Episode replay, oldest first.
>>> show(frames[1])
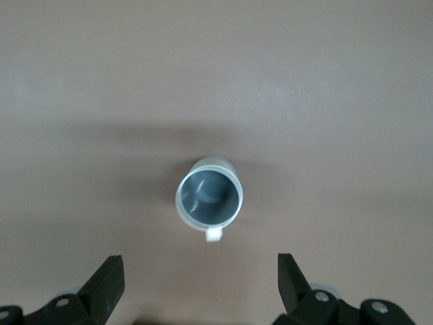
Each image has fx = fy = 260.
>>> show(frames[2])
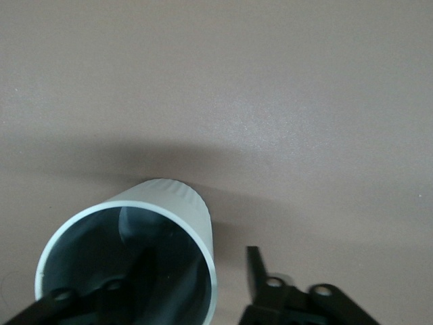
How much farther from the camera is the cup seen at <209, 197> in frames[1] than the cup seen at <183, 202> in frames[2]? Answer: 26.3 cm
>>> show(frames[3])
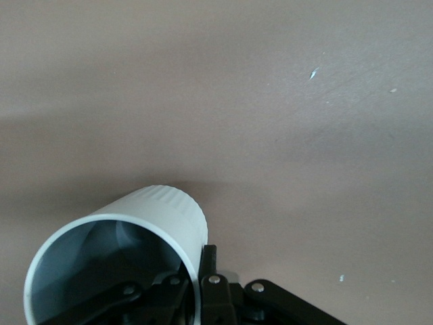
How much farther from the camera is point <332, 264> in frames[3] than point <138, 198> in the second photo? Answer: 10.6 cm
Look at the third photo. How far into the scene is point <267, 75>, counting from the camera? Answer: roughly 22.2 cm
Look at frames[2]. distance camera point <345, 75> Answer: roughly 20.4 cm
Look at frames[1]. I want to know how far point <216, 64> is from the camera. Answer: roughly 38.7 cm
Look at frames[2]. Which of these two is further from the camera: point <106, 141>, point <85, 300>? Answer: point <106, 141>
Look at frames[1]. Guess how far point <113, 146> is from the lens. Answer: roughly 41.5 cm
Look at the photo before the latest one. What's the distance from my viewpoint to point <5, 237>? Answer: roughly 21.0 cm
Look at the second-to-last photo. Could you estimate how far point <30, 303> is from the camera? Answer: roughly 21.6 cm
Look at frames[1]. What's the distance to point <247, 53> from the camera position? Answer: roughly 38.3 cm
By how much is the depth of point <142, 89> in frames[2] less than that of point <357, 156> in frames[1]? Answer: 20.6 cm
